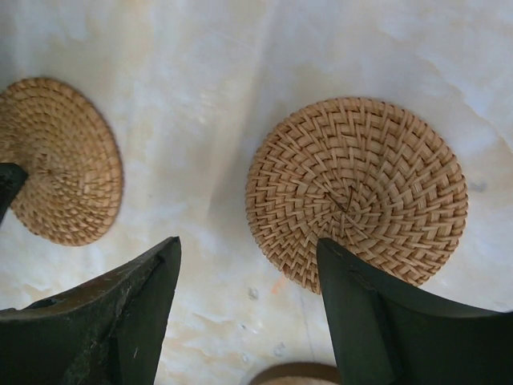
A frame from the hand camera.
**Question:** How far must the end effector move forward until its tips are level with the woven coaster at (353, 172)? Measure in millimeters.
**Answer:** Roughly 17 millimeters.

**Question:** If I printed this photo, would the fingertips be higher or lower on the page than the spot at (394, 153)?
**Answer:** Lower.

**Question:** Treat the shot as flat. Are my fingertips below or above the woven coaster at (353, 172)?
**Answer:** Below.

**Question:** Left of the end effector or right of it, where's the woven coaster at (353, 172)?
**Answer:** Right.

